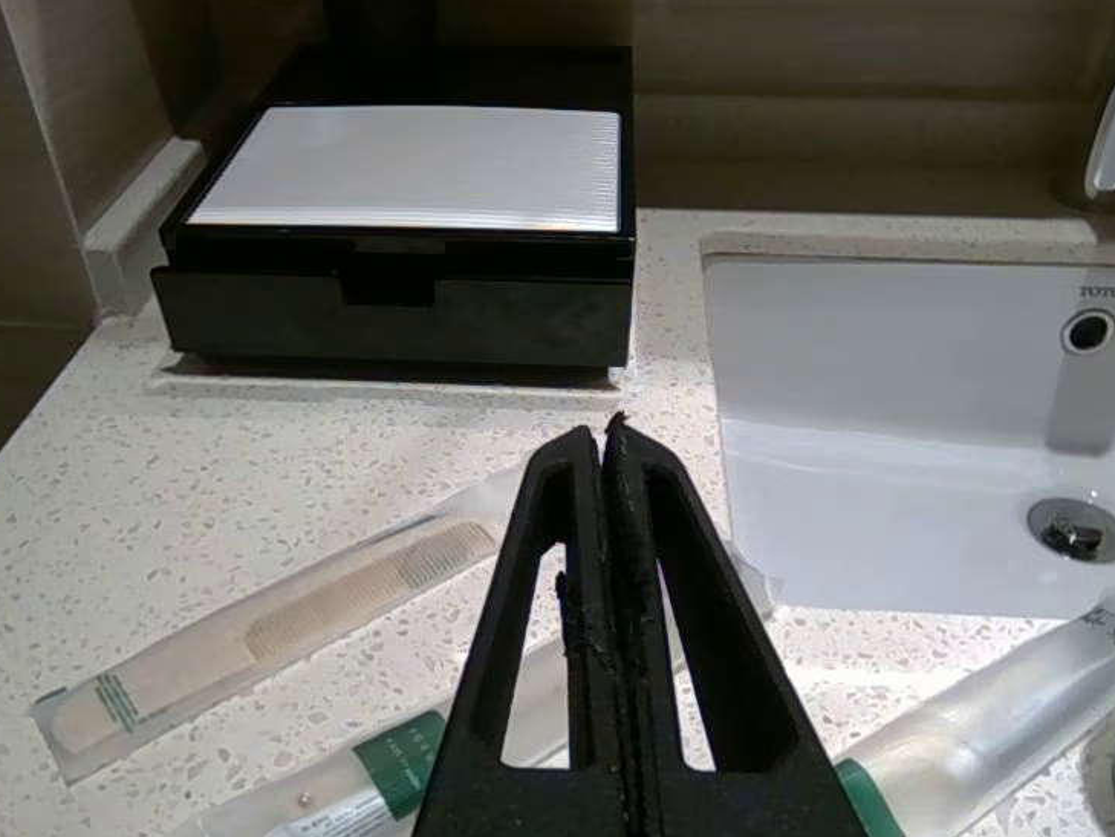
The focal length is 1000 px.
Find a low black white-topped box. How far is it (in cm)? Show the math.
Position in the image: (399, 236)
Edge pixels: (173, 213), (632, 213)
Span in pixels = 632 - 173 = 459 px
Actual span ≈ 20.9 cm
Depth = focal length × actual span / span in pixels = 1000 × 20.9 / 459 = 45.5 cm
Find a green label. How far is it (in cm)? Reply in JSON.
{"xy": [399, 753], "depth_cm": 29.9}
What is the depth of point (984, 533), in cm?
59.4
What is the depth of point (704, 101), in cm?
65.0
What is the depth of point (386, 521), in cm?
39.9
